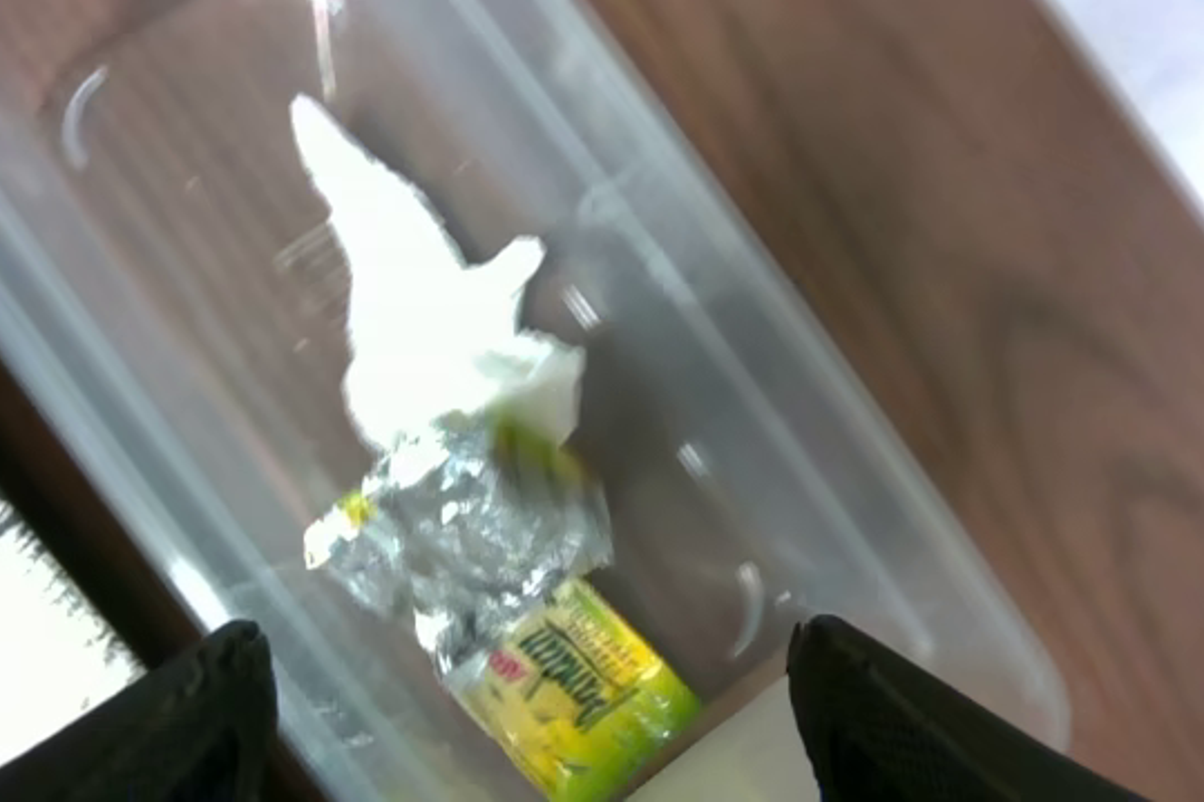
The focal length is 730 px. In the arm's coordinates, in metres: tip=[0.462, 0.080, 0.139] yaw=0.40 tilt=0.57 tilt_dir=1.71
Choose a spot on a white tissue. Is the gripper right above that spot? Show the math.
White tissue: at (443, 356)
Spot straight below the gripper: (462, 560)
Gap right in the image ≈ -0.005 m
Gap up in the image ≈ 0.058 m
Image right, in the arm's axes = (cos(yaw), sin(yaw)) = (cos(0.40), sin(0.40)) = (0.921, 0.389)
Image up, in the arm's axes = (-sin(yaw), cos(yaw)) = (-0.389, 0.921)
Move = gap right * image right + gap up * image up = -0.005 * (0.921, 0.389) + 0.058 * (-0.389, 0.921) = (-0.027, 0.051) m
Goal = tip + move = (0.462, 0.080) + (-0.027, 0.051) = (0.435, 0.131) m
Length of the move = sqrt((-0.027)^2 + 0.051^2) = 0.058 m
Lined up (within 0.02 m)? 0.058 >= 0.02, so no
